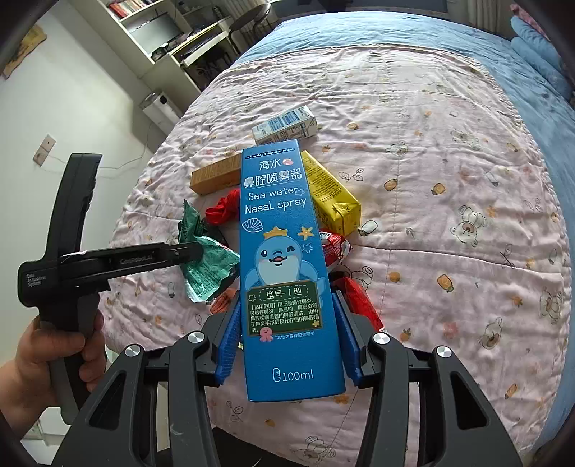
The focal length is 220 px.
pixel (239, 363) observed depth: 251 millimetres
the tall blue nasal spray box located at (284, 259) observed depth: 116 millimetres
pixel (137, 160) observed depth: 1254 millimetres
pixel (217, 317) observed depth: 96 millimetres
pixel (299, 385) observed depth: 82 millimetres
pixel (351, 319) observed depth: 91 millimetres
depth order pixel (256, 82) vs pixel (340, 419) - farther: Pixel (256, 82)
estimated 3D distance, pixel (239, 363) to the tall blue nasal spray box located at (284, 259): 210 millimetres
